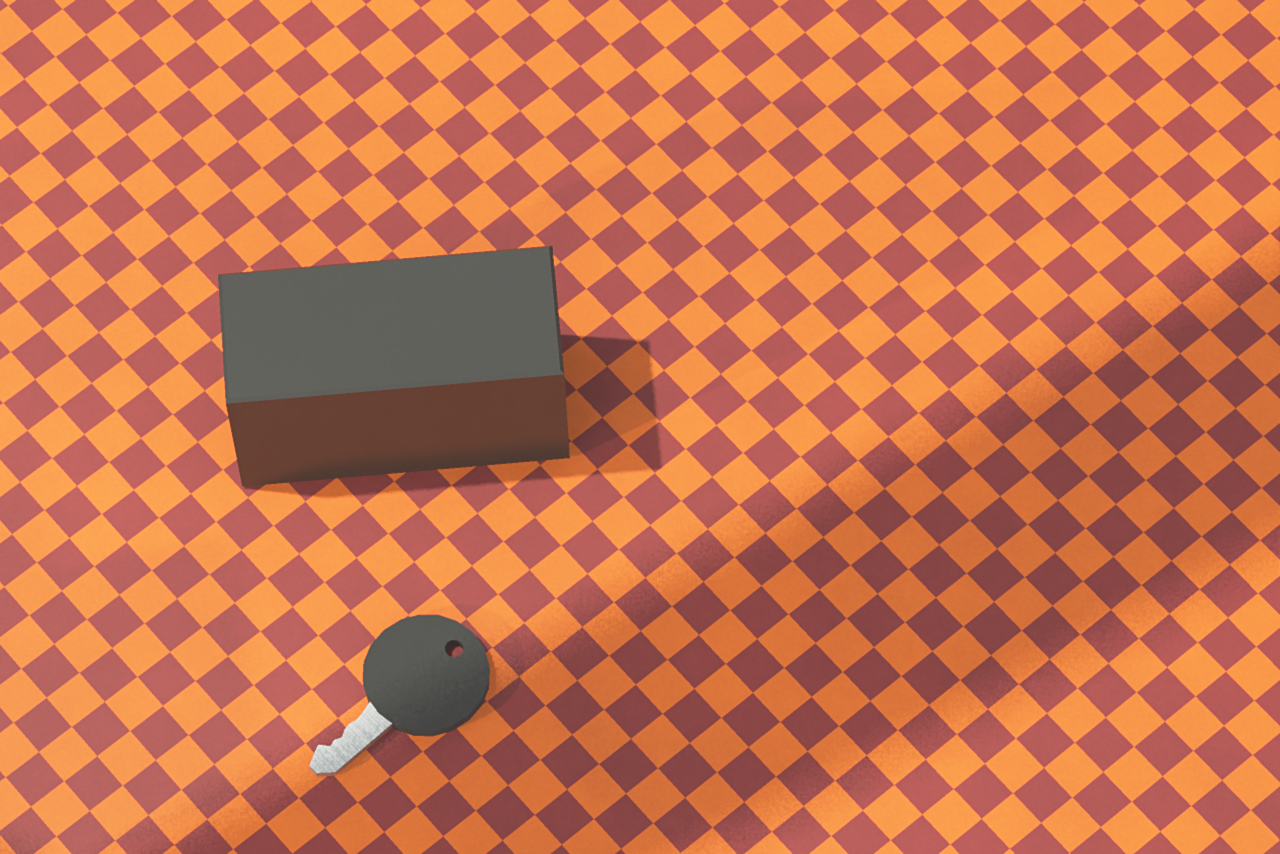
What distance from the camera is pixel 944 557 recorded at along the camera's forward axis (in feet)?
3.669

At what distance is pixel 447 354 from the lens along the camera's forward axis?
3.588 feet

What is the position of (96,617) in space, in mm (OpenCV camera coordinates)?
(-117, 41, 1115)

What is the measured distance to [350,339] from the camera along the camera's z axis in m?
1.096

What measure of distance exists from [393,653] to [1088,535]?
0.500 ft

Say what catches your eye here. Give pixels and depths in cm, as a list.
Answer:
- box (394, 365): 109.3 cm

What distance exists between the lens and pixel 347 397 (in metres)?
1.093

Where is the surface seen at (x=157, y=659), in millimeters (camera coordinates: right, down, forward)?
(-103, 50, 1111)

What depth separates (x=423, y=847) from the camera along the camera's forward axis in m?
1.091

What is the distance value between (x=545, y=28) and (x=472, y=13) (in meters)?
0.017

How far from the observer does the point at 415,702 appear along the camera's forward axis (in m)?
1.102

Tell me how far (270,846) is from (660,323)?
0.148m

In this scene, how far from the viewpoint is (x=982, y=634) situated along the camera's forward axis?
3.643ft

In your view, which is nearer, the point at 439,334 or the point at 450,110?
the point at 439,334

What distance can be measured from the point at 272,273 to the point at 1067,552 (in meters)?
0.181

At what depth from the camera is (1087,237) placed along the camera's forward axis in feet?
3.779
